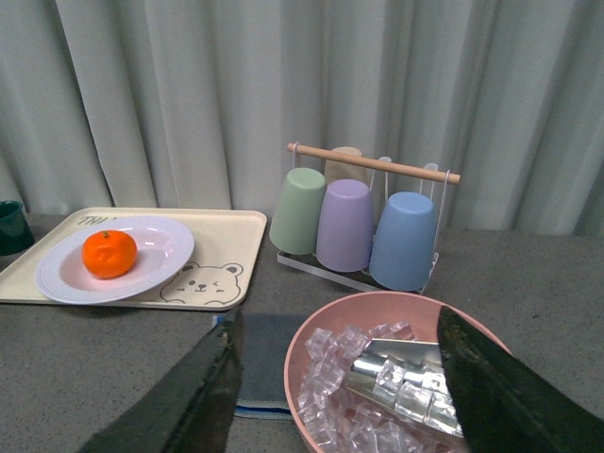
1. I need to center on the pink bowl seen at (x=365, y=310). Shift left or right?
right
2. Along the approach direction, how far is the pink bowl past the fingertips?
~22.4 cm
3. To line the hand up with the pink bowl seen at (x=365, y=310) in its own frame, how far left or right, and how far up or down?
right: 5.8 cm / down: 20.1 cm
